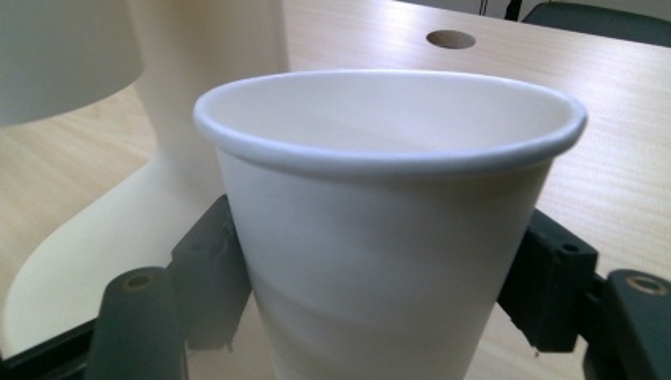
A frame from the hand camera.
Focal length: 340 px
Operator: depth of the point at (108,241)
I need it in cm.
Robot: about 17.1 centimetres
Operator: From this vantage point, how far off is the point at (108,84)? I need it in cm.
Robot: about 9.3 centimetres
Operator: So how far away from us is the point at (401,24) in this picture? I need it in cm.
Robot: about 39.6 centimetres
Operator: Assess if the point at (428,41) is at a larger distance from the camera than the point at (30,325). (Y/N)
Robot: Y
